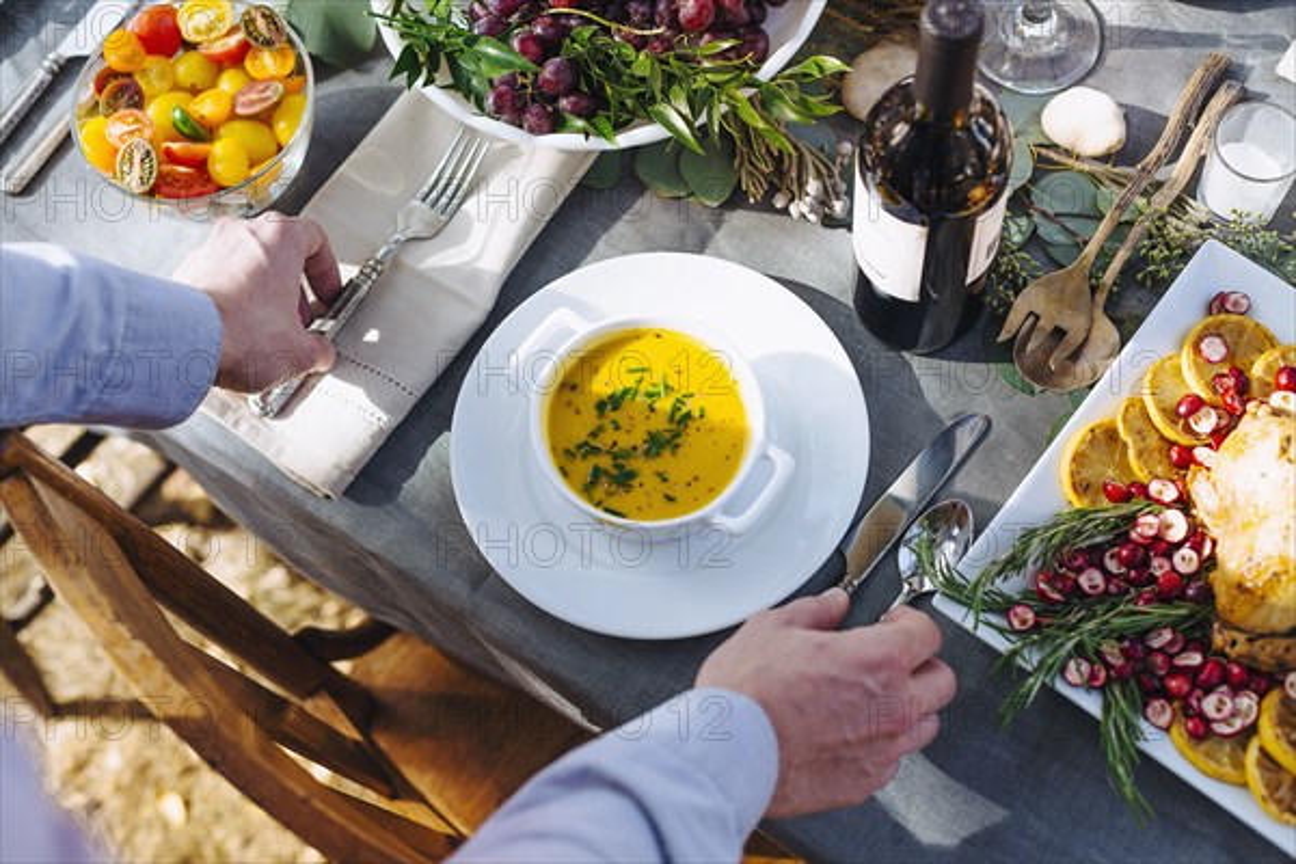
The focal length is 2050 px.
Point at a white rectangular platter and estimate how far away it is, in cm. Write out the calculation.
Pixel: (1104, 405)
Edge pixels: (1152, 802), (1212, 240)
Size in the image = sqrt((1212 - 1152)**2 + (802 - 240)**2) = 565 px
True size ~ 36.1 cm
Depth = focal length * true size / size in the image = 2050 * 36.1 / 565 = 131.0 cm
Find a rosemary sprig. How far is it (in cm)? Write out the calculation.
Pixel: (1070, 631)
Edge pixels: (1014, 545), (1150, 815)
Size in the image = sqrt((1150 - 1014)**2 + (815 - 545)**2) = 302 px
True size ~ 18.6 cm
Depth = focal length * true size / size in the image = 2050 * 18.6 / 302 = 126.3 cm
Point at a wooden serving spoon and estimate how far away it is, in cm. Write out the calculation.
Pixel: (1102, 325)
Edge pixels: (1053, 389), (1234, 83)
Size in the image = sqrt((1234 - 1053)**2 + (389 - 83)**2) = 356 px
True size ~ 23.8 cm
Depth = focal length * true size / size in the image = 2050 * 23.8 / 356 = 137.1 cm
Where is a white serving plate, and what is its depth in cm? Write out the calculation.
Pixel: (636, 560)
Edge pixels: (476, 538), (856, 379)
Size in the image = sqrt((856 - 476)**2 + (538 - 379)**2) = 412 px
True size ~ 27.0 cm
Depth = focal length * true size / size in the image = 2050 * 27.0 / 412 = 134.3 cm
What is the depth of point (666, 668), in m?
1.333
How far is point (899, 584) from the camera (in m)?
1.332
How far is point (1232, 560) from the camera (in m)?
1.230
